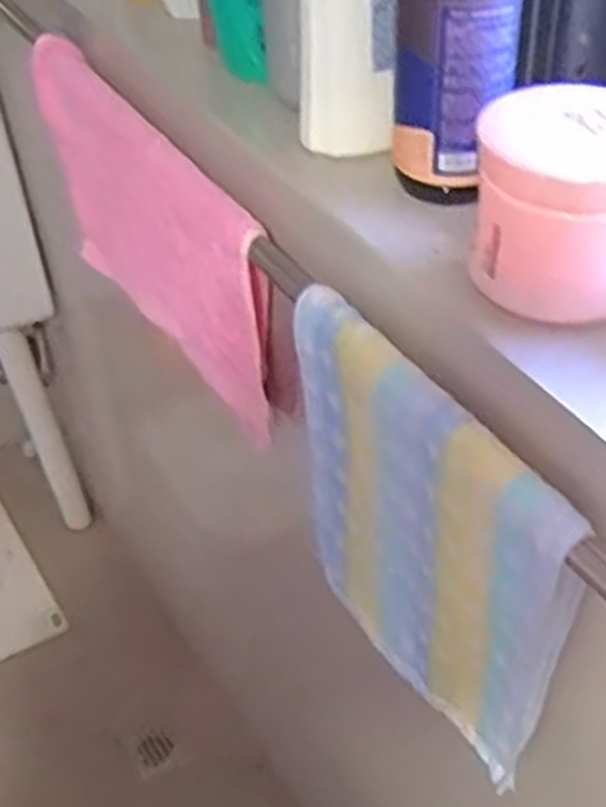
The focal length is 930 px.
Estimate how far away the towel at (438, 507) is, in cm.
57.7
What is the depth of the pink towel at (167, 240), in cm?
75.8
